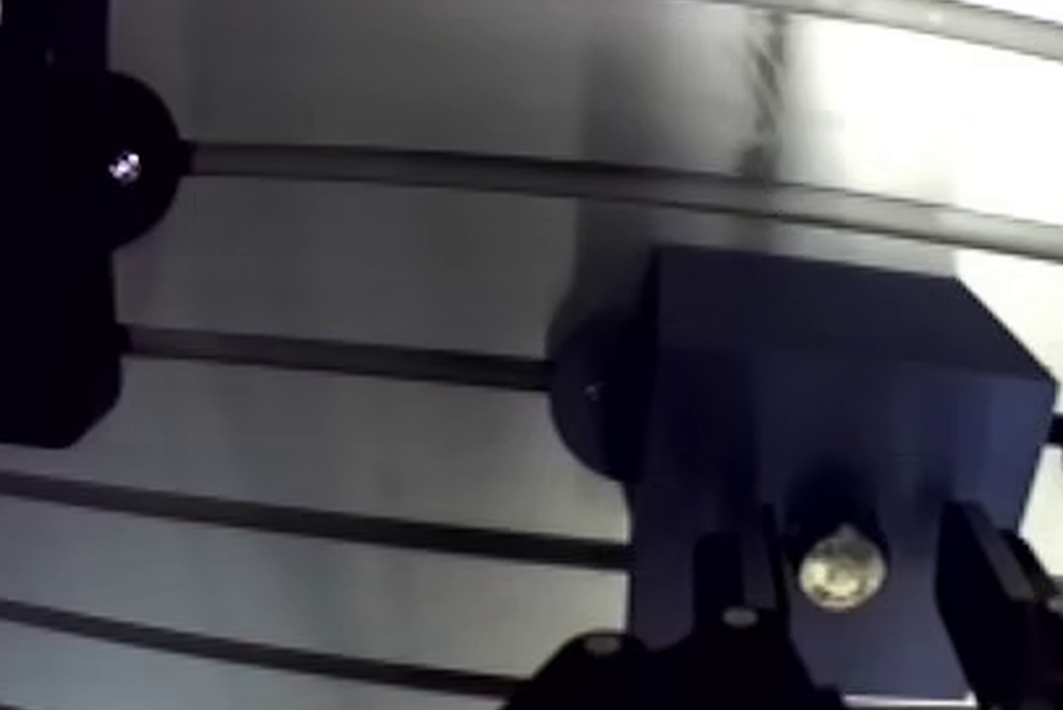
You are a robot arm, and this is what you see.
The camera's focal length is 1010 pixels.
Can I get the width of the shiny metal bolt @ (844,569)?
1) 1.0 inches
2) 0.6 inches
2)
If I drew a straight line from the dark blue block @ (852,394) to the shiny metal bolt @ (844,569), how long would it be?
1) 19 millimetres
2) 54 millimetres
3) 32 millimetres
3)
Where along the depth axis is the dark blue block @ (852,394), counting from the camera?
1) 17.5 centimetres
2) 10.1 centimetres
1)
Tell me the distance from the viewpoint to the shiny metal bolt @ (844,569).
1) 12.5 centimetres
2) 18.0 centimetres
2)
